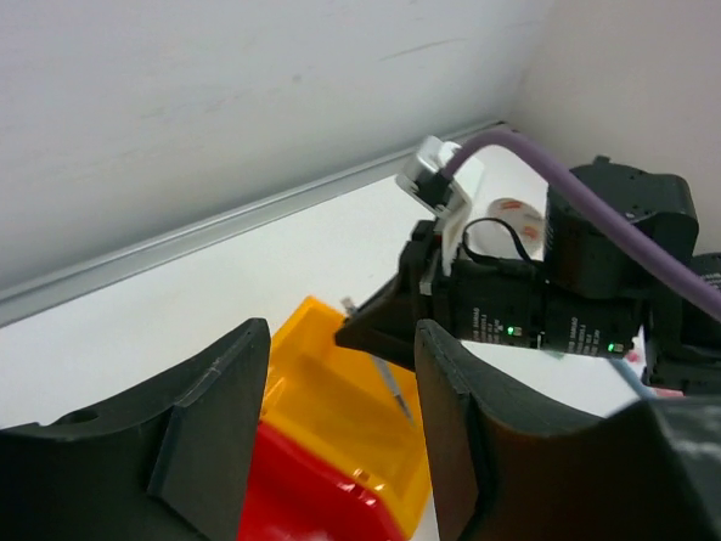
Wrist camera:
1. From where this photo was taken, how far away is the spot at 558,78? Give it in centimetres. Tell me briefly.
Its depth is about 81.5 centimetres.
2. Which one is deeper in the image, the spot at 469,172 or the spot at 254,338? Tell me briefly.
Looks like the spot at 469,172.
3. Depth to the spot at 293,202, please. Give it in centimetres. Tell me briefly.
The depth is 62.3 centimetres.
